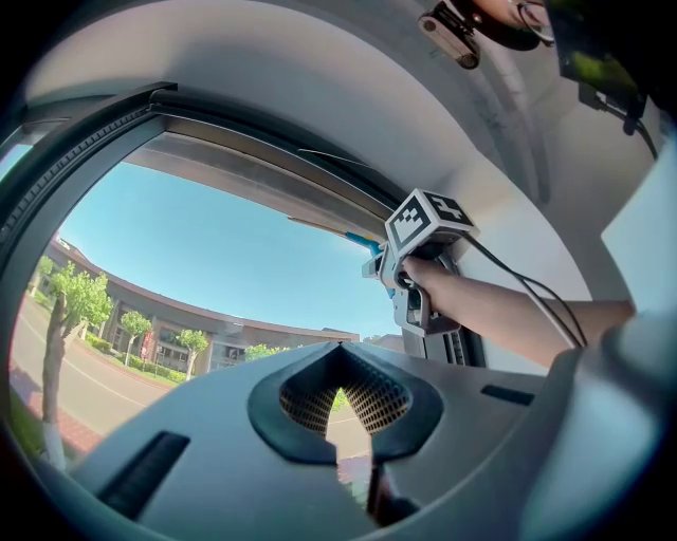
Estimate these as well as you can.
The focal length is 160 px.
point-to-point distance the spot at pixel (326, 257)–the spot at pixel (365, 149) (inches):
12.6
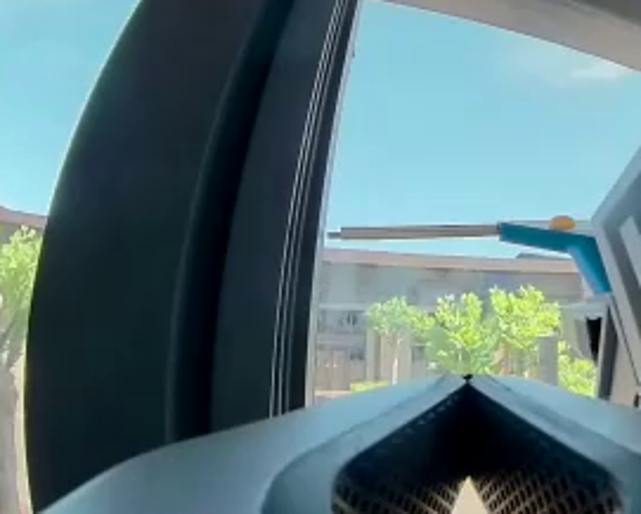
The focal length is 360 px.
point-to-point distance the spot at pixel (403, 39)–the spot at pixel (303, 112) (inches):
13.7
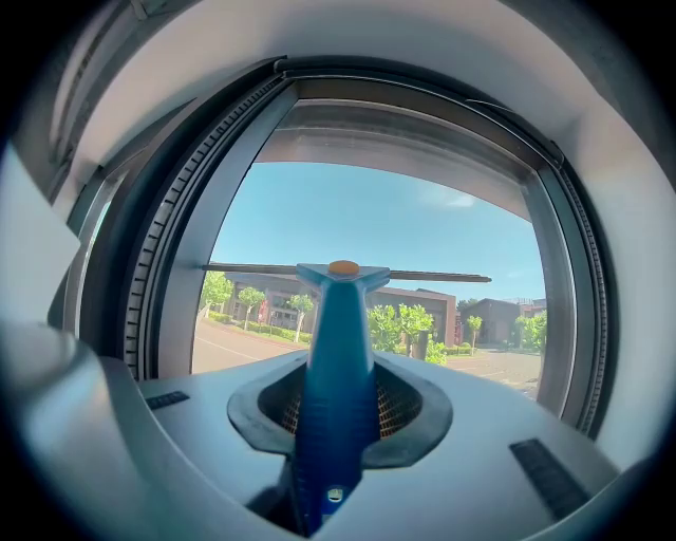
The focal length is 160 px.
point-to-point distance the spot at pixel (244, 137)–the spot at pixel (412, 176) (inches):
15.1
